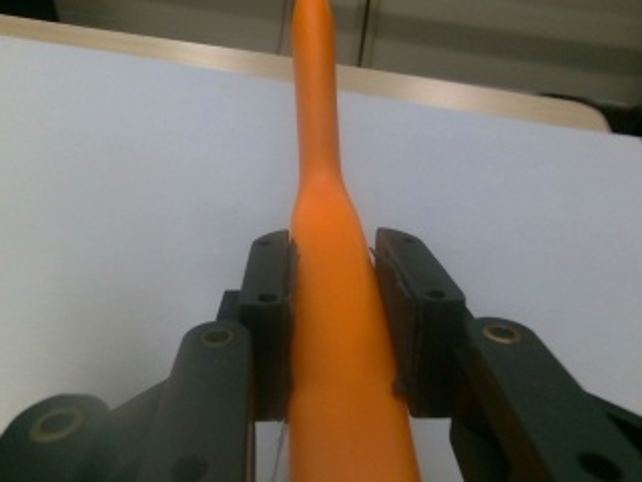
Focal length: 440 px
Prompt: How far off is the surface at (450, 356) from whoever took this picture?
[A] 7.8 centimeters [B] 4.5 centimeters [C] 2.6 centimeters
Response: A

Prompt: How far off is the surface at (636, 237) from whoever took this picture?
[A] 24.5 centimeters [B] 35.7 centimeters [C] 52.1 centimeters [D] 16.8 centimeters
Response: A

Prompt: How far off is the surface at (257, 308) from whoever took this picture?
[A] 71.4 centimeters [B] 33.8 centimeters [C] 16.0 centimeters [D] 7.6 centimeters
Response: D

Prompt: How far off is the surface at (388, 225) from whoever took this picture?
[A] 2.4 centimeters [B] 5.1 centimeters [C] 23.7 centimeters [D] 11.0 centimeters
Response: C

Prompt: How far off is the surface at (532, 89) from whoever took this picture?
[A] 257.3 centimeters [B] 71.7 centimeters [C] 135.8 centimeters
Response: C

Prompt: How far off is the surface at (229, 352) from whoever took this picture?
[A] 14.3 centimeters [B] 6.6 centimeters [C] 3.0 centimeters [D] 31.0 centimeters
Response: B

